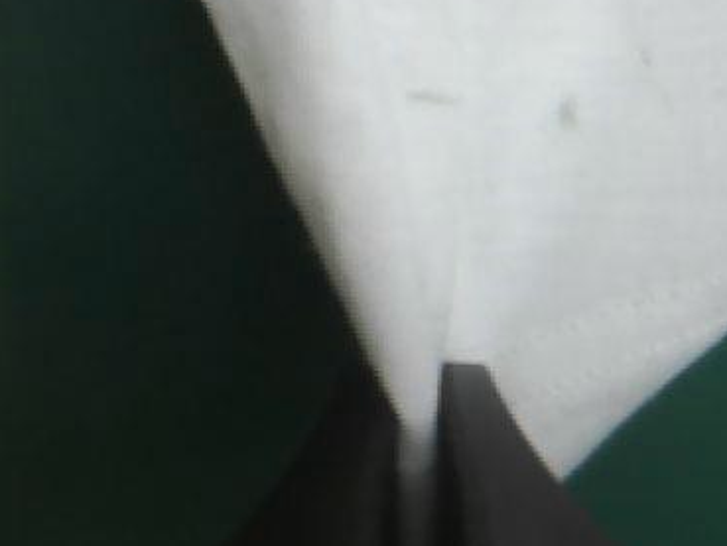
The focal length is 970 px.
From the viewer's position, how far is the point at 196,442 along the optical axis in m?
0.15

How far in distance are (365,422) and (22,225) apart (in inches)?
2.38

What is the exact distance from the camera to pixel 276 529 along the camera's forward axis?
0.08 m

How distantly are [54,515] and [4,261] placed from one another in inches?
1.55

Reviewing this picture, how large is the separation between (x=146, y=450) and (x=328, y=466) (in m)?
0.06

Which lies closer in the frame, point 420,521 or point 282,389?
point 420,521

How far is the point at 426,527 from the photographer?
0.11 metres

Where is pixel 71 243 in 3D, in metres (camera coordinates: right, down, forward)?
(-0.039, -0.004, 0.135)

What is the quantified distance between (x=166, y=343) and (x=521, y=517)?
0.07 meters

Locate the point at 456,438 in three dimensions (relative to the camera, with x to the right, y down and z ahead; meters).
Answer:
(0.009, 0.016, 0.098)

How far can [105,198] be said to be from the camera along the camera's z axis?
0.13 metres

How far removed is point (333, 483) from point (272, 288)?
0.179 ft

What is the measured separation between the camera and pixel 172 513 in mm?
151

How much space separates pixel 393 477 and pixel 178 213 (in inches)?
2.16

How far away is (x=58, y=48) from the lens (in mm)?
126

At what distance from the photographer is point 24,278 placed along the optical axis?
0.448 ft

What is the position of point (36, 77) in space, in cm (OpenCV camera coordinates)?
(-4.2, -2.5, 12.7)

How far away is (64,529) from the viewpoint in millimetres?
151

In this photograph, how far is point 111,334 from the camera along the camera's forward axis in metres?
0.14

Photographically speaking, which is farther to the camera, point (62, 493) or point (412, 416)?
point (62, 493)
